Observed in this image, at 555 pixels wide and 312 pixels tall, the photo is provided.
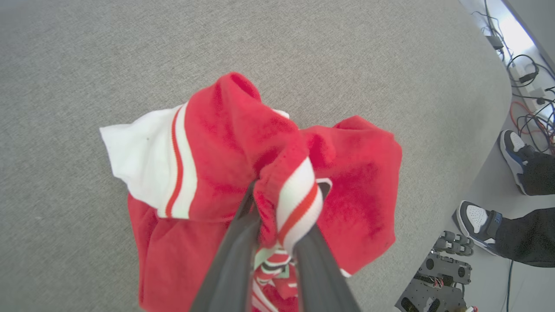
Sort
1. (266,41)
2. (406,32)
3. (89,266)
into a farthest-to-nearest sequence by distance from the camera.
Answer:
(406,32)
(266,41)
(89,266)

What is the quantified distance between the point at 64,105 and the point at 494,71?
0.59 meters

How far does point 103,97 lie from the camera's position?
0.17 meters

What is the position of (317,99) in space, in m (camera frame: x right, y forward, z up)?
(0.041, 0.218, 0.051)

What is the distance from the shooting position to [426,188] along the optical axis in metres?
0.25

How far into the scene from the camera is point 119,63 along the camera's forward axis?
0.599 ft

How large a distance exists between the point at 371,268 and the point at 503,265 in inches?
46.81

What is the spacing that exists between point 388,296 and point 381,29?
1.037 feet

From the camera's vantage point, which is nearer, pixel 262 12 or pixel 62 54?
pixel 62 54

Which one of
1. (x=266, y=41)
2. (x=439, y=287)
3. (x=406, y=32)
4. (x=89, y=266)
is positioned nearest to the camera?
(x=89, y=266)

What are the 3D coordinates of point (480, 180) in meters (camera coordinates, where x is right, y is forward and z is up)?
(0.958, 0.967, -0.144)

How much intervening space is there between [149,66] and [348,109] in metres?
0.20

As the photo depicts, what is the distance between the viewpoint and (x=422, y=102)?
27.0cm

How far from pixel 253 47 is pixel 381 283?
0.899ft

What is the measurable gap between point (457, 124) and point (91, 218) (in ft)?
1.38

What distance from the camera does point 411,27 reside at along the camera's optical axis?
0.29 m

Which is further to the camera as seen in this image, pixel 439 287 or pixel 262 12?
pixel 439 287

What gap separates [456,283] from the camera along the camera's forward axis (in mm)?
554

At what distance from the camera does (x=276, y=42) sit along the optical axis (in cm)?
22.2

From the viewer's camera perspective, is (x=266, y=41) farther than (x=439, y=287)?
No

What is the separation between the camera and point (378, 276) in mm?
214

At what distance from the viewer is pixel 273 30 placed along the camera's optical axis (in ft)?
0.74

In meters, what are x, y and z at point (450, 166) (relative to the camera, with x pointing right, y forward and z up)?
(0.226, 0.273, -0.022)
